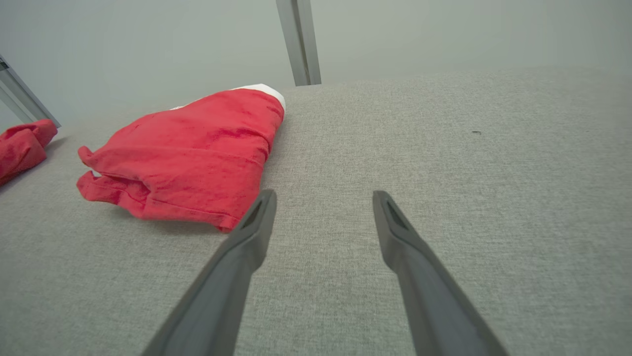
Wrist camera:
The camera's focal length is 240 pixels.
Could you estimate how far the point at (261, 210) is from the camera in inches? Answer: 3.6 in
depth from camera for the point at (91, 222)
[inches] Answer: 8.8 in
From the camera, how far is the point at (253, 105) in inches? Answer: 9.8 in
What's the camera's distance to the point at (492, 51) in inches? Answer: 22.9 in
Depth-wise, the point at (390, 161) or the point at (544, 211): which comes first? Answer: the point at (544, 211)
Distance between the point at (492, 51) and the point at (46, 295) please
[inches] Answer: 33.8 in
The point at (46, 295) — depth in inches? Answer: 7.0 in
